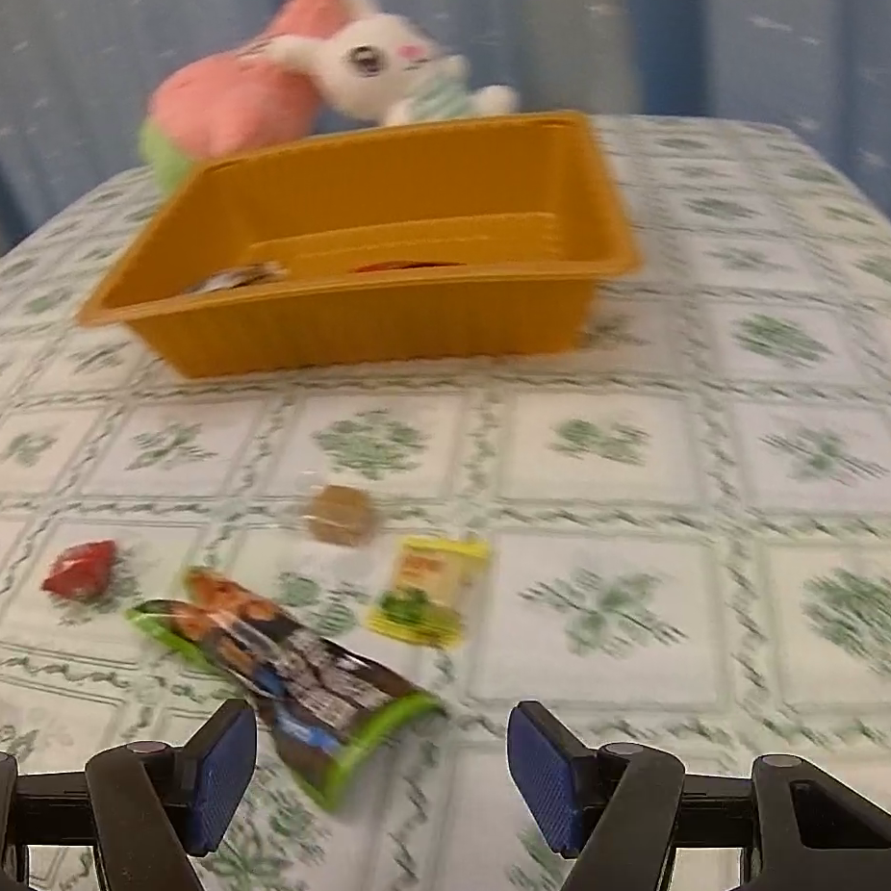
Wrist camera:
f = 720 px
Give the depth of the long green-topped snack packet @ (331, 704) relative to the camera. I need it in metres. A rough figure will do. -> 0.21 metres
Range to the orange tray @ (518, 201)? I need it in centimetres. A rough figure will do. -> 43 centimetres
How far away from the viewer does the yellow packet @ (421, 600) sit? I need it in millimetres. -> 238 millimetres
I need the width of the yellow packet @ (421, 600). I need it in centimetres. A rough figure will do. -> 3 centimetres
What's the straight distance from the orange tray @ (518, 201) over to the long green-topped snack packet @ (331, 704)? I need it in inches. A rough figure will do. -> 15 inches
